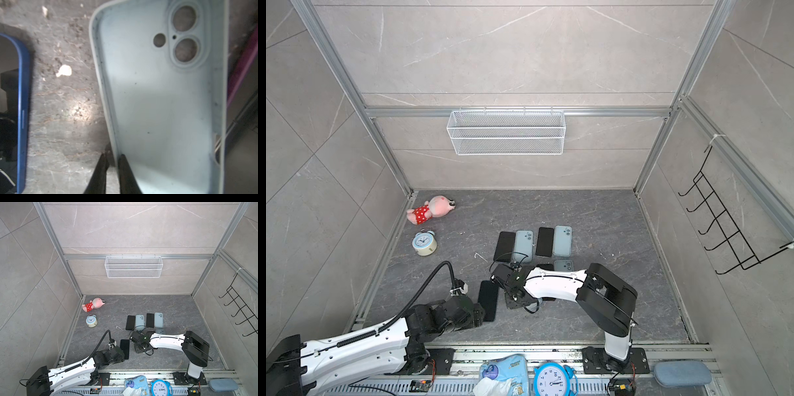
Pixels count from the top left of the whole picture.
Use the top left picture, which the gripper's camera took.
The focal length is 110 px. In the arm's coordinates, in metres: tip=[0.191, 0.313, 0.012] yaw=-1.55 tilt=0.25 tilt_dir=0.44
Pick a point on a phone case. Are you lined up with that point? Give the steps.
Phone case: at (165, 100)
Spot straight below the gripper: (111, 156)
Offset right in the picture ≈ 0.039 m
Offset up in the picture ≈ 0.050 m
Picture right, in the arm's axes = (cos(yaw), sin(yaw)) = (cos(-1.55), sin(-1.55)) = (0.021, -1.000)
Picture up, in the arm's axes = (-sin(yaw), cos(yaw)) = (1.000, 0.021)
Move = offset right × picture right + offset up × picture up = 0.039 × (0.021, -1.000) + 0.050 × (1.000, 0.021) = (0.051, -0.038) m
Target = tip + move = (0.191, 0.313) + (0.051, -0.038) = (0.242, 0.275) m
Length of the move = √(0.051² + (-0.038)²) = 0.064 m
Lined up (within 0.02 m)? 0.064 ≥ 0.02, so no
